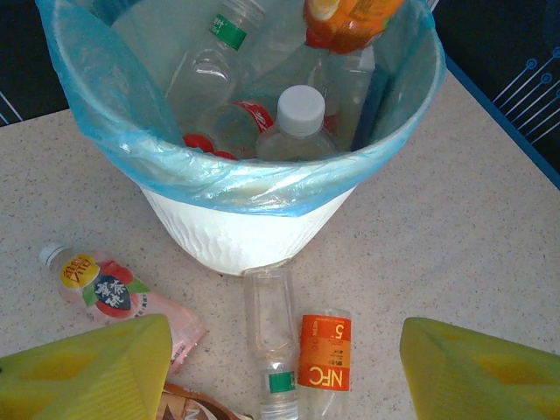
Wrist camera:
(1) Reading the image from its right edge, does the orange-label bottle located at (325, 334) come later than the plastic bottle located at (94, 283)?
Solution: No.
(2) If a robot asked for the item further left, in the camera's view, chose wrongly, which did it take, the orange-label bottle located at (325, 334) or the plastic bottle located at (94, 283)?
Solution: The orange-label bottle.
